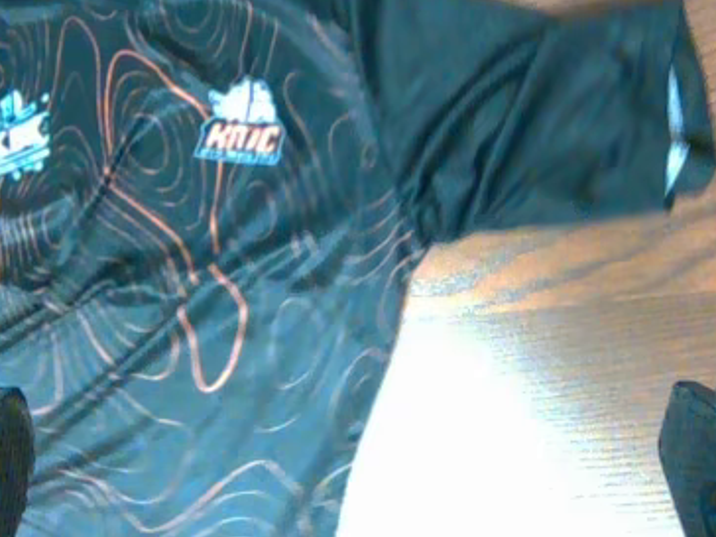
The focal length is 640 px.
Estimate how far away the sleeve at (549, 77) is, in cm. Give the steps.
Physical size ~ 19.0 cm
Endpoints: (372, 103), (697, 56)
Size in pixels = sqrt((697 - 372)**2 + (103 - 56)**2) = 328 px
Depth = focal length * physical size / size in pixels = 640 * 19.0 / 328 = 37.1 cm
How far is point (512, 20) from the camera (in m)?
0.390
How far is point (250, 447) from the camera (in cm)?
44.5
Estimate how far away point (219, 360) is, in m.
0.454
